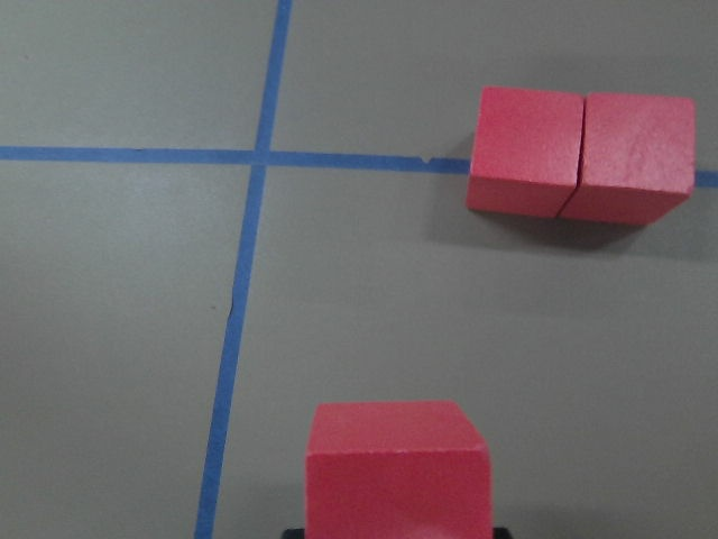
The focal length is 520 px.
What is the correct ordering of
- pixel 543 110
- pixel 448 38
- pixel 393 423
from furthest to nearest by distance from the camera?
1. pixel 448 38
2. pixel 543 110
3. pixel 393 423

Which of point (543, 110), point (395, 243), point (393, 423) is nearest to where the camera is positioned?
point (393, 423)

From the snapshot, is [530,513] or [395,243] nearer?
[530,513]

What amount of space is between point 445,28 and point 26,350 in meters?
0.339

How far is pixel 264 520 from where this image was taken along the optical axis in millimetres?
285

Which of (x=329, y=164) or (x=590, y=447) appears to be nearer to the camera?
(x=590, y=447)

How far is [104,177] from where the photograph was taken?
0.348 meters

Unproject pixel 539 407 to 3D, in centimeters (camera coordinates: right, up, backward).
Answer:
(9.7, -7.3, -28.1)

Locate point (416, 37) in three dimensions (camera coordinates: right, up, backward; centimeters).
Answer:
(3.8, 15.5, -34.4)

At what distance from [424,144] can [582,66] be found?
11.0 cm

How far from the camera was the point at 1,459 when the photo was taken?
311 millimetres

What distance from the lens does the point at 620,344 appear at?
0.927 feet

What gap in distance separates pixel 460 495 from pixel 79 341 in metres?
0.276

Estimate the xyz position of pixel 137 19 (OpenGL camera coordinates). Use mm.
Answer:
(-160, 182, -375)

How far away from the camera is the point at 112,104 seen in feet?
1.181

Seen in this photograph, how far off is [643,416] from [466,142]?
0.602 ft

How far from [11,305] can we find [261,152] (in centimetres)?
18.9

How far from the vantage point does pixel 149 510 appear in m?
0.294

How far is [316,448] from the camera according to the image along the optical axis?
0.137 meters

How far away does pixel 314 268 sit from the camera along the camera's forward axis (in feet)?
1.034

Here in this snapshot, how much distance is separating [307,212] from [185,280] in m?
0.087

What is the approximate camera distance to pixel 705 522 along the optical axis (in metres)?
0.259

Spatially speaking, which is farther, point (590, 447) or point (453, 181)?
point (453, 181)
